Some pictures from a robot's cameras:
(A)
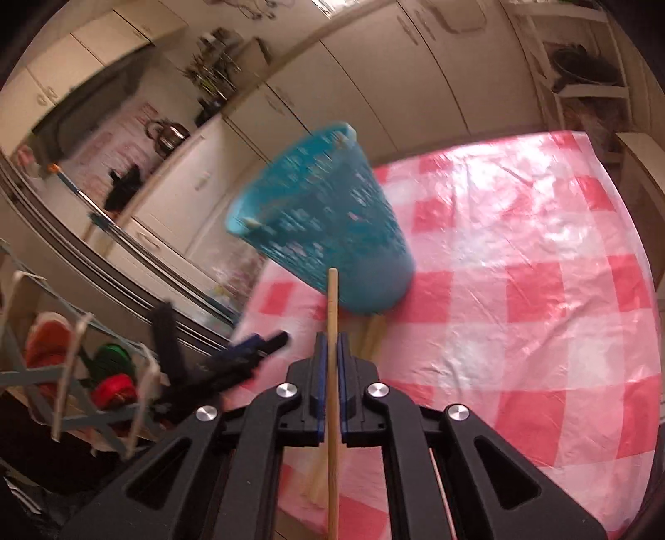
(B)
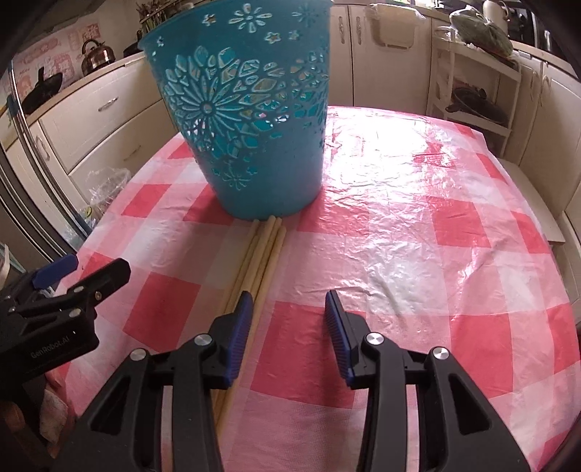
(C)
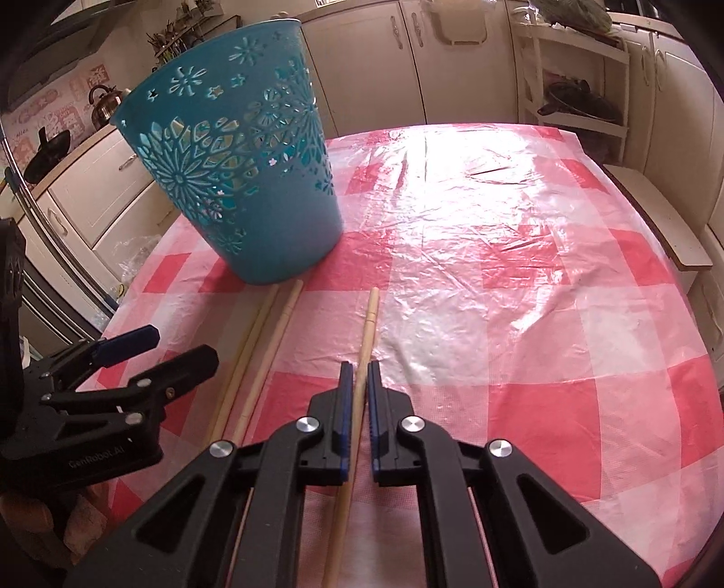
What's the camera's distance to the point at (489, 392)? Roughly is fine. 11 cm
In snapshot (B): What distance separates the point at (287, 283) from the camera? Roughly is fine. 14 cm
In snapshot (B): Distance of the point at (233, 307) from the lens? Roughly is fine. 13 cm
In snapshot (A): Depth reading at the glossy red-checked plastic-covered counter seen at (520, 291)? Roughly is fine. 18 cm
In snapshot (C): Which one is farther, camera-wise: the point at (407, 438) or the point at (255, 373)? the point at (255, 373)
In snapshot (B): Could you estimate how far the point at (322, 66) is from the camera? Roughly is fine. 10 cm
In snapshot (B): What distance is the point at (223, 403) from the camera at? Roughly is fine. 9 cm
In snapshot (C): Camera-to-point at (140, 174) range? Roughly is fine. 83 cm
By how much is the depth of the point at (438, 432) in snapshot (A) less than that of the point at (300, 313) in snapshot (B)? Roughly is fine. 7 cm
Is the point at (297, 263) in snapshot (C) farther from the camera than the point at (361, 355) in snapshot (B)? yes
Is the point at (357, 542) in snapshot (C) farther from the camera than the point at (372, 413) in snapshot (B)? yes
